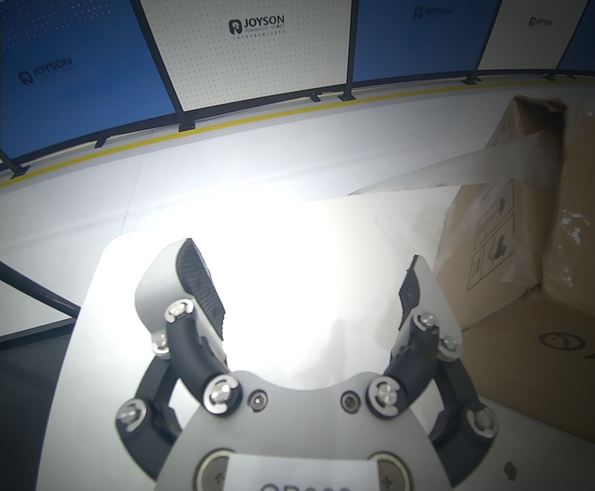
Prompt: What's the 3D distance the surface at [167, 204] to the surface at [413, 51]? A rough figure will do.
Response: Approx. 2.4 m.

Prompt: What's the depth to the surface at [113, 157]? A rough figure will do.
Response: Approx. 1.6 m.

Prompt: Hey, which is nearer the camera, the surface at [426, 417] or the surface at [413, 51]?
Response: The surface at [426, 417].

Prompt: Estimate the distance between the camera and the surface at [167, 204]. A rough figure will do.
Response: Approx. 1.3 m.

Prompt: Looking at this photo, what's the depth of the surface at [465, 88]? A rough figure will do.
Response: Approx. 2.1 m.

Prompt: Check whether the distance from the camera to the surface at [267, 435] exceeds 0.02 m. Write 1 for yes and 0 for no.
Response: 1

